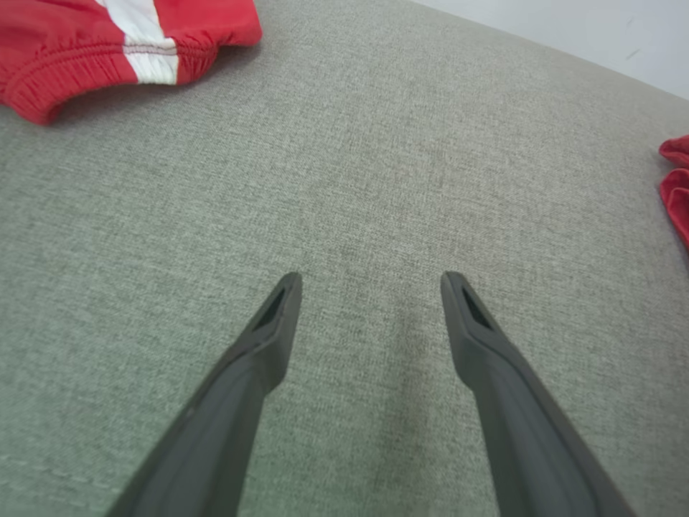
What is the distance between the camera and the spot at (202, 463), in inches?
The spot at (202, 463) sits about 2.3 inches away.
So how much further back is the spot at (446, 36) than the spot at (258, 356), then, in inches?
It's 6.6 inches deeper.
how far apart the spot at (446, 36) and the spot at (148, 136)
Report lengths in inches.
Best guess: 8.5 inches.
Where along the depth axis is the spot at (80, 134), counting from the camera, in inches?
The spot at (80, 134) sits about 5.6 inches away.
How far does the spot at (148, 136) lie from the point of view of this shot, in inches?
5.7 inches, roughly.
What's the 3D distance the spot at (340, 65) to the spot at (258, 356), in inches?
~6.8 inches
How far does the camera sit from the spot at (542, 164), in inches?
It's roughly 6.5 inches from the lens.
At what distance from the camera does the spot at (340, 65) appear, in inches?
It's roughly 7.5 inches from the lens.
